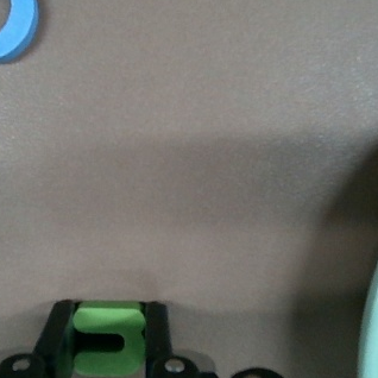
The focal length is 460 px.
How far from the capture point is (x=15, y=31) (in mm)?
138

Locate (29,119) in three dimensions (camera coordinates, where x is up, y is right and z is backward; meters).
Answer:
(0.023, -0.053, -0.148)

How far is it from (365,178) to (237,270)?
0.05 meters

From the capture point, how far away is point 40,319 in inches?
6.09

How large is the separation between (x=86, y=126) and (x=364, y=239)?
0.10 meters

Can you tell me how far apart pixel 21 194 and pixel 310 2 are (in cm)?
11.5

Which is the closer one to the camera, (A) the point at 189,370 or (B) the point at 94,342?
(A) the point at 189,370

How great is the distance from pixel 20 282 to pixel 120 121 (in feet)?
0.21

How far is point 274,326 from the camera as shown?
164 millimetres

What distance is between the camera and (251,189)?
0.519 ft

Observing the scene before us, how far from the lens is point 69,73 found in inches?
5.81

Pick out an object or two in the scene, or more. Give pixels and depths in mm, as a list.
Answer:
- green letter (107,339): 155 mm

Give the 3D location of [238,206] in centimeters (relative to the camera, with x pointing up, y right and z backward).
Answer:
(-0.6, 1.6, -15.8)

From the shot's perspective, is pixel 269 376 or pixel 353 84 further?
pixel 353 84

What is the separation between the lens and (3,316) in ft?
0.50

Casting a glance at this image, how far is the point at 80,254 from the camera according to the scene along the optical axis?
154 millimetres

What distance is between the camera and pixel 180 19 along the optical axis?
0.15 m
